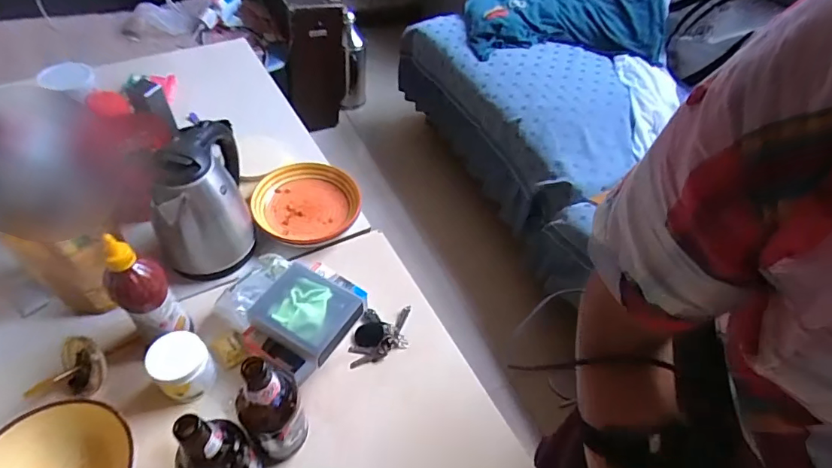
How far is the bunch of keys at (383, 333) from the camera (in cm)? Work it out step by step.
Edges: (372, 308), (372, 363)
Real size ≈ 8.8 cm
Size in pixels = 363 − 308 = 55 px
Focal length ≈ 470 px
Depth = focal length × real size / size in pixels = 470 × 8.8 / 55 = 75.2 cm
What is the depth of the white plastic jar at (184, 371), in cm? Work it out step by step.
Edges: (159, 337), (203, 394)
Real size ≈ 10.0 cm
Size in pixels = √((203 − 159)² + (394 − 337)²) = 72 px
Depth = focal length × real size / size in pixels = 470 × 10.0 / 72 = 65.3 cm
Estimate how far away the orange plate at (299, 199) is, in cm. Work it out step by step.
Edges: (249, 204), (361, 204)
Real size ≈ 21.7 cm
Size in pixels = 361 − 249 = 112 px
Depth = focal length × real size / size in pixels = 470 × 21.7 / 112 = 91.1 cm
